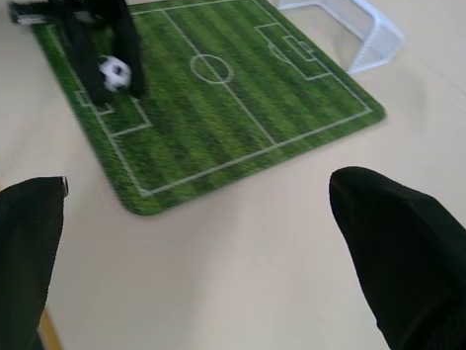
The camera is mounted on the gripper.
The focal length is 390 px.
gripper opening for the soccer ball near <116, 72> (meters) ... 0.019
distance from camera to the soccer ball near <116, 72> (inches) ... 10.9
